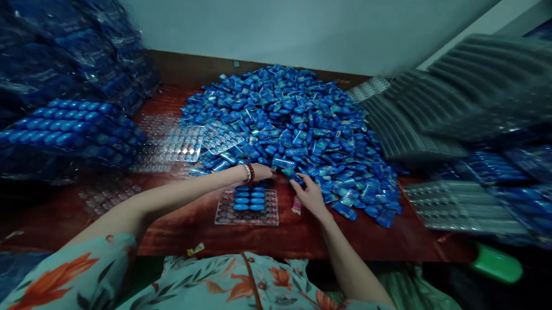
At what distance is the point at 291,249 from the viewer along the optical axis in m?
0.379

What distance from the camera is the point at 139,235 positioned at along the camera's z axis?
173mm

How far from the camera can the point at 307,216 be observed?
0.439 meters

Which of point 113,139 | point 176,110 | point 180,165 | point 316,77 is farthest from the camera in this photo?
point 316,77

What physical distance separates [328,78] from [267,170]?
0.718 m

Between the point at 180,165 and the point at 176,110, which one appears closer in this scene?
the point at 180,165

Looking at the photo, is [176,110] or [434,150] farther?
[176,110]

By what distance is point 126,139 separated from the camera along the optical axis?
33.9 centimetres

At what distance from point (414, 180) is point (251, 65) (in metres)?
0.913

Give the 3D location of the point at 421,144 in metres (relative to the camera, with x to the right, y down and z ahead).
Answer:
(0.432, -0.044, 0.503)

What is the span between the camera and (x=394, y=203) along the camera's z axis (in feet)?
1.622

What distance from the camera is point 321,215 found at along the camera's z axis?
1.125ft

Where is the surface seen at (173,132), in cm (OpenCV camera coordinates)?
(-33.8, -9.9, 42.1)

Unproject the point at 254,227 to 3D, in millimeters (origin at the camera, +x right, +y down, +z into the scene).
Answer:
(-61, 257, 381)

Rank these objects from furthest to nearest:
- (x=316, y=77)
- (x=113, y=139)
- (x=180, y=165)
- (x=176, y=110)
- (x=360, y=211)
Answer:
1. (x=316, y=77)
2. (x=176, y=110)
3. (x=360, y=211)
4. (x=180, y=165)
5. (x=113, y=139)

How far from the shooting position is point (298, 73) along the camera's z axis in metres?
0.639

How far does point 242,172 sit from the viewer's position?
0.318 meters

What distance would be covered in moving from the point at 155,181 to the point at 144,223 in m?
0.276

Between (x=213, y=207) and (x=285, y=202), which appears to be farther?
(x=285, y=202)

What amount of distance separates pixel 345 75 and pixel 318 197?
800mm

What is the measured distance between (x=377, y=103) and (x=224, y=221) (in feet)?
2.751

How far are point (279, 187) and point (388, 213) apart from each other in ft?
1.117

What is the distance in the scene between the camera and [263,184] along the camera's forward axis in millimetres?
452
